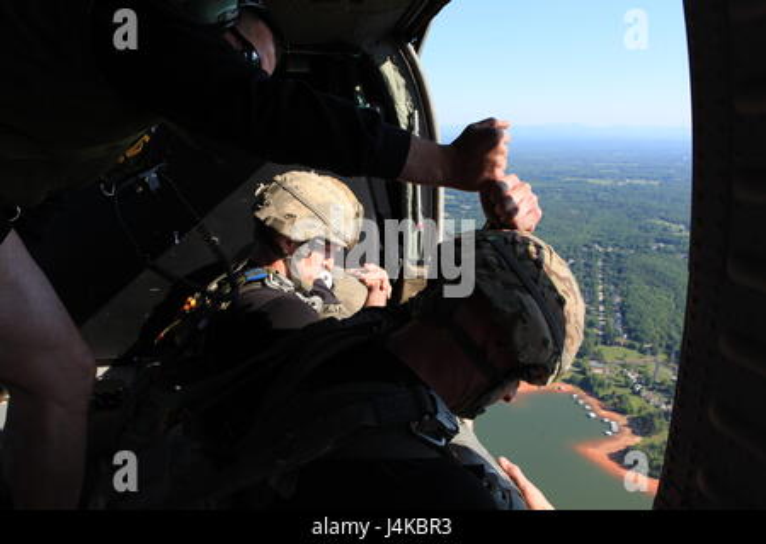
The point at <550, 267> closer than 2.3 m to the lens? Answer: Yes
Now find how far the soldier at <397, 391> is from the helmet at <520, 303>. [m] Leave out the unit. Answer: 0.26
What is the direct line distance between the point at <11, 300> and the harness buckle at <436, 424> in m? Leave out the unit. Answer: 0.73
Tell me the distance between the camera and the helmet at <520, 303>. [m] Leave out the unit. Answer: 1.35
how far away is the harness buckle at <436, 424> from the camera in this shot
[m] Leave out the unit. Answer: 1.23
Please tell me the depth of the soldier at <397, 391> as seen from the camera. [m] Leave out the unit. Answer: 1.25
Would you say the point at <688, 383> lies more than 0.58 m from where the camera is? Answer: Yes
